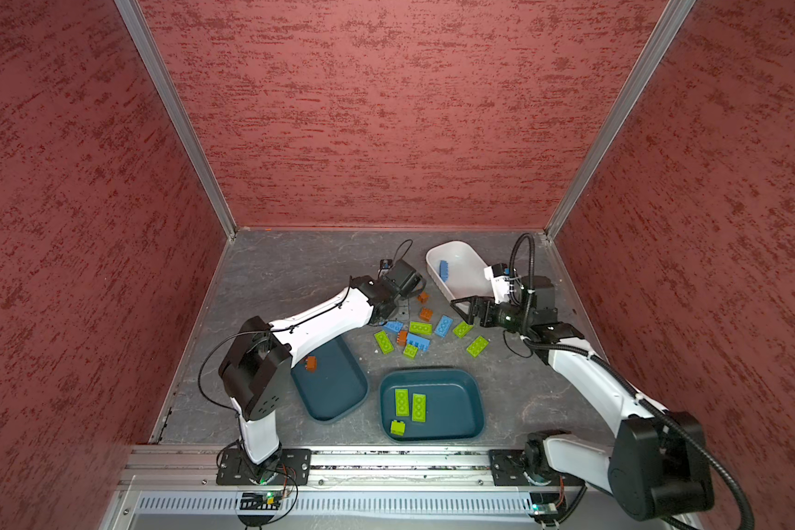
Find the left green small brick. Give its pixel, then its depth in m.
(396, 427), 0.787 m
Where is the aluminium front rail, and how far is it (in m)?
(161, 468), 0.759 m
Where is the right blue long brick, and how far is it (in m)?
(445, 322), 0.997 m
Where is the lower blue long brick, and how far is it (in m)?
(420, 343), 0.930 m
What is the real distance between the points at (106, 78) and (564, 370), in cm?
106.5
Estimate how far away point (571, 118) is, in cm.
96.1
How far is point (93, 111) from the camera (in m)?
0.667
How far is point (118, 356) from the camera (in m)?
0.726
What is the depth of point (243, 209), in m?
1.218
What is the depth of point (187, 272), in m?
0.999
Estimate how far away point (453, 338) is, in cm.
96.6
